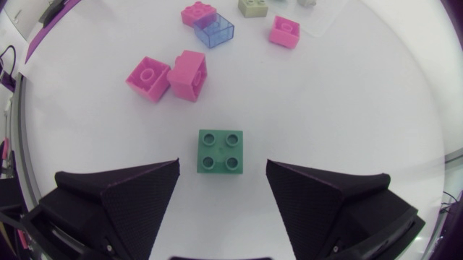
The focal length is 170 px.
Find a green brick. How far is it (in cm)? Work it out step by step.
Position in the image: (221, 150)
Edge pixels: (197, 151), (242, 151)
Apparent size = 242 − 197 = 45 px
Real size ≈ 3.1 cm
Depth = focal length × real size / apparent size = 170 × 3.1 / 45 = 11.7 cm
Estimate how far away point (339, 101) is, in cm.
14.9
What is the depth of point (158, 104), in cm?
14.3
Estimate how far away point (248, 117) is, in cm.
14.0
